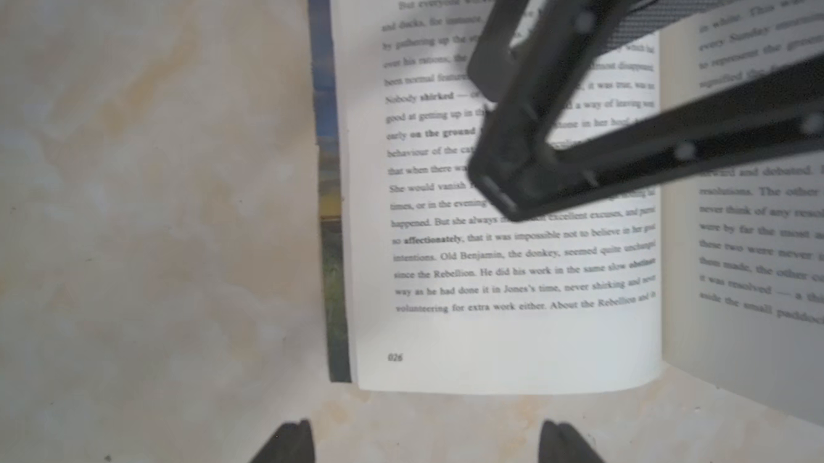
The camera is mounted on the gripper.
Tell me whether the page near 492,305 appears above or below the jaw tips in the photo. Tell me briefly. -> In the photo, the page near 492,305 is above the jaw tips.
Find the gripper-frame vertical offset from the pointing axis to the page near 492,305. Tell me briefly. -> The gripper should go 26 mm down.
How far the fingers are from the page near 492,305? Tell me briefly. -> 77 mm from the fingertips.
